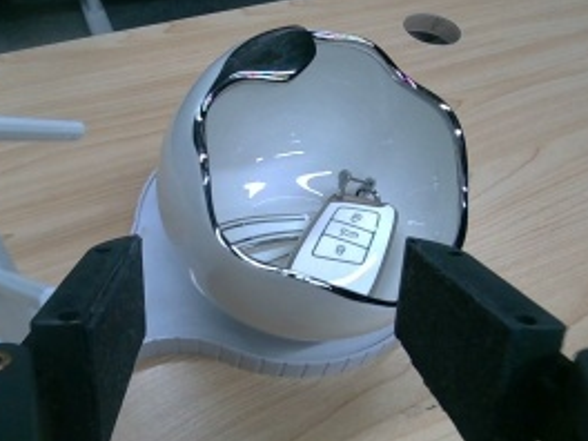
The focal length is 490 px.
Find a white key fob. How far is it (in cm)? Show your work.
Pixel: (348, 237)
Opposite edges: (315, 218), (389, 244)
Span in pixels = sqrt((389 - 315)^2 + (244 - 218)^2) = 78 px
Actual span: about 3.6 cm
Distance = focal length * actual span / span in pixels = 490 * 3.6 / 78 = 22.6 cm
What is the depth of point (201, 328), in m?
0.230
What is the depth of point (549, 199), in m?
0.310
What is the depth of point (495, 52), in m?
0.404
